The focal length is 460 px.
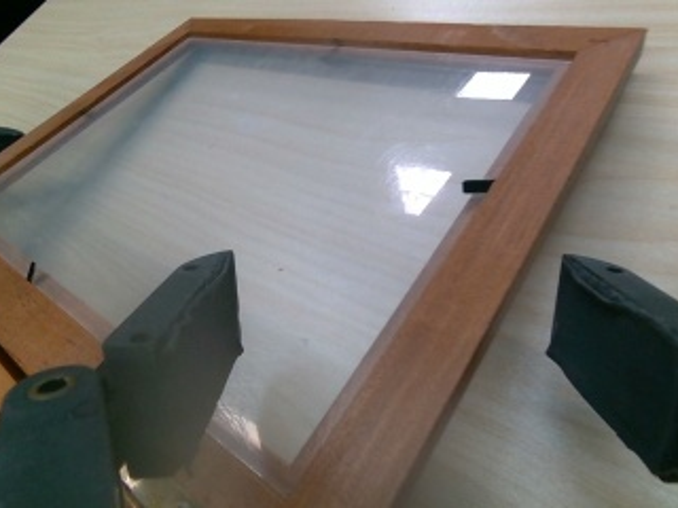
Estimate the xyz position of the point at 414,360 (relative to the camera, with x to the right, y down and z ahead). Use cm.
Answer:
(1.5, 2.1, 9.2)

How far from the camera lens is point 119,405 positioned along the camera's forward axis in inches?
2.72

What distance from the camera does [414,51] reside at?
213mm

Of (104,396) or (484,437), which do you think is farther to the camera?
(484,437)

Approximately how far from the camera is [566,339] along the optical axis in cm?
9.0

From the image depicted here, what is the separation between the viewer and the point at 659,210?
0.133 metres

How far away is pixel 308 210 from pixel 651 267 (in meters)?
0.121

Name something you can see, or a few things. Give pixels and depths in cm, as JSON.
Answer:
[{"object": "pane", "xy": [257, 178], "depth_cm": 21.1}, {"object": "rail", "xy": [458, 278], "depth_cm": 10.1}]

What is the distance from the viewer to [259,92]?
0.247 meters

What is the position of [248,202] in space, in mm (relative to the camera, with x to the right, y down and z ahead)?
(-40, -23, 205)

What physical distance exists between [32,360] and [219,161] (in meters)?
0.136

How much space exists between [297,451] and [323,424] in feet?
0.035

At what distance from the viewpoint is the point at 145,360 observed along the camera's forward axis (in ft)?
0.218

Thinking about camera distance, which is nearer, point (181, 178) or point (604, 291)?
point (604, 291)

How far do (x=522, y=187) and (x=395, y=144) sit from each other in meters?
0.079

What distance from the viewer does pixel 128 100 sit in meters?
0.300

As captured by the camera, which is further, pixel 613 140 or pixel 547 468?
pixel 613 140

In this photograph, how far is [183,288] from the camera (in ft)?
0.274
